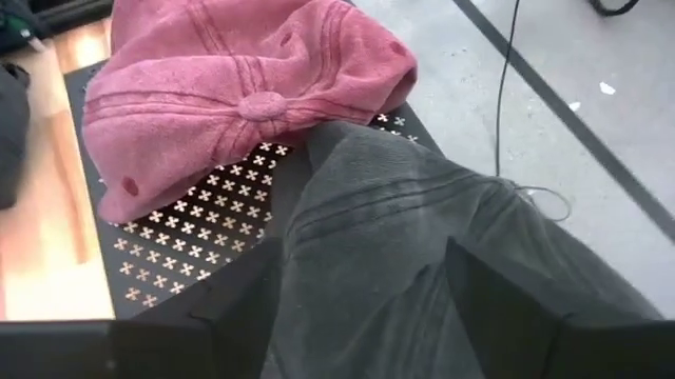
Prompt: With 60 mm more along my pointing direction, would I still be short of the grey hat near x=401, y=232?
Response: No.

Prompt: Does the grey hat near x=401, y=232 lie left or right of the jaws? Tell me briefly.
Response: Right, that's it.

